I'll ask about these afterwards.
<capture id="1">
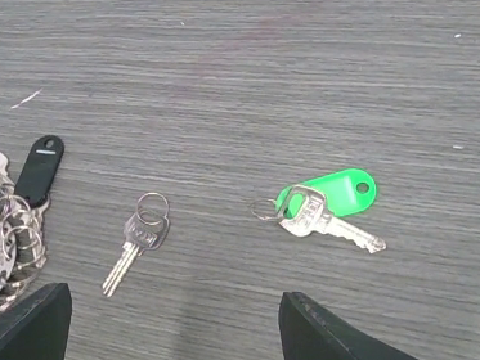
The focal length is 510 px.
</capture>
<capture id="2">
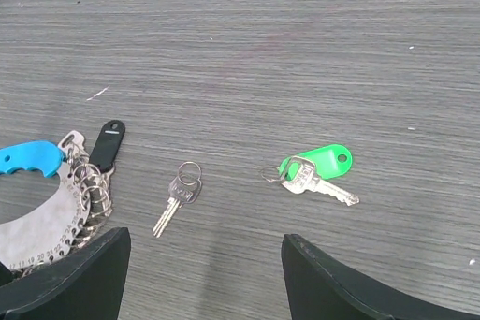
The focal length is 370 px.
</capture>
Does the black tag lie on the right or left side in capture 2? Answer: left
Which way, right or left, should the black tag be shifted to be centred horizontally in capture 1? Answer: right
